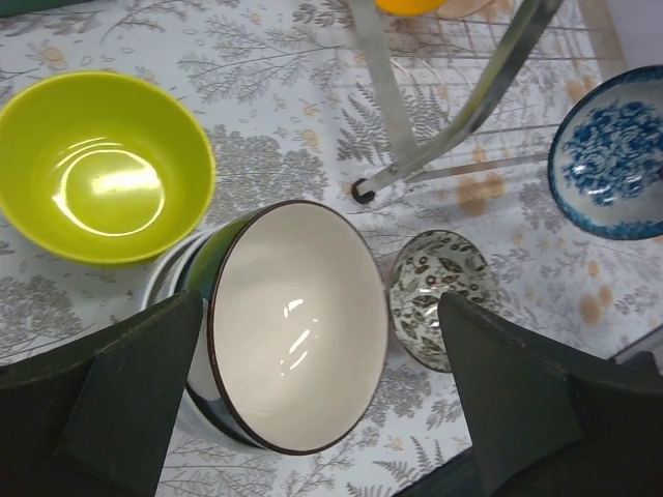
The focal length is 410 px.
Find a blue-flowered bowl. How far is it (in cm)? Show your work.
Pixel: (606, 152)
Endpoints: (605, 82), (605, 236)
Apparent size = 236 - 82 = 154 px
Actual size ≈ 10.9 cm
Depth = focal length · actual size / apparent size = 410 · 10.9 / 154 = 29.0 cm
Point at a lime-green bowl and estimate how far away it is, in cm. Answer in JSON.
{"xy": [107, 163], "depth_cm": 25.8}
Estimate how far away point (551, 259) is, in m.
0.48
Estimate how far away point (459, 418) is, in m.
0.39
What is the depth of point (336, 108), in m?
0.39
